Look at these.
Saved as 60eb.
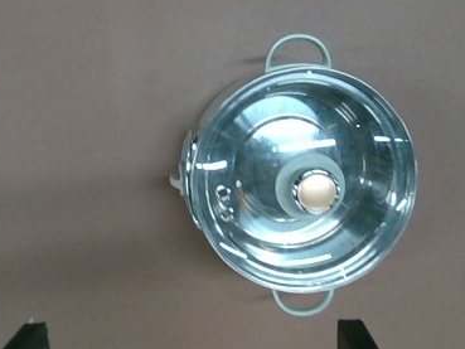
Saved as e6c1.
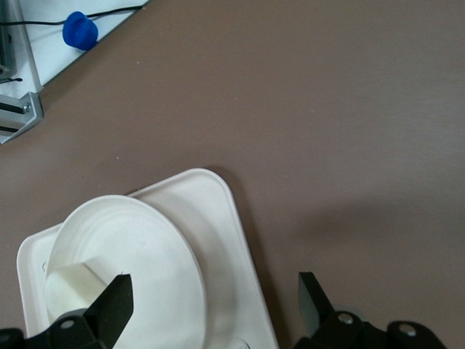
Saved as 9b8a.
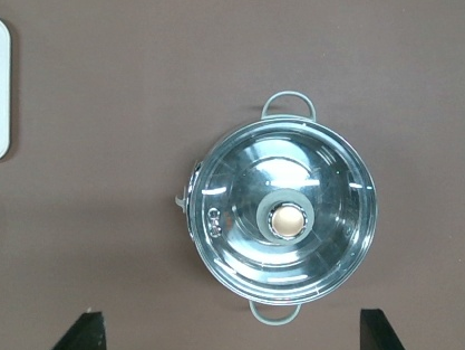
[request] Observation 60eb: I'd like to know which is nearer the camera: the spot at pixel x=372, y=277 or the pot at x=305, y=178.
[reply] The pot at x=305, y=178, it seems.
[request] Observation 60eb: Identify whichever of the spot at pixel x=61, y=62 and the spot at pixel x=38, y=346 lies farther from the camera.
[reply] That's the spot at pixel x=61, y=62.
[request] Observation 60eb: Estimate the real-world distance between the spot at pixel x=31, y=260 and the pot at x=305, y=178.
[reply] Straight line: 392 millimetres.
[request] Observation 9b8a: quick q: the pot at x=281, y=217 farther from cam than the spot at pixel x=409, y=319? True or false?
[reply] False.
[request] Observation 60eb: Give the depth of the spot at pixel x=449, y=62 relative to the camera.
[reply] About 640 millimetres from the camera.
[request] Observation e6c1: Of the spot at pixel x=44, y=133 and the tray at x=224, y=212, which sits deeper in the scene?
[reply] My answer is the spot at pixel x=44, y=133.
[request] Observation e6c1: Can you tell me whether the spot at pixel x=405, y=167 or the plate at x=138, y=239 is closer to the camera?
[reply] Going with the spot at pixel x=405, y=167.
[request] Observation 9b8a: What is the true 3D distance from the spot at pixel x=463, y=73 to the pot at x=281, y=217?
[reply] My estimate is 407 millimetres.
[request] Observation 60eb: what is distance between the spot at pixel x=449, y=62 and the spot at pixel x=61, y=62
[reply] Straight line: 505 millimetres.
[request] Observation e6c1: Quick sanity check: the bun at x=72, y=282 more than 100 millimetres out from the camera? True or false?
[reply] True.
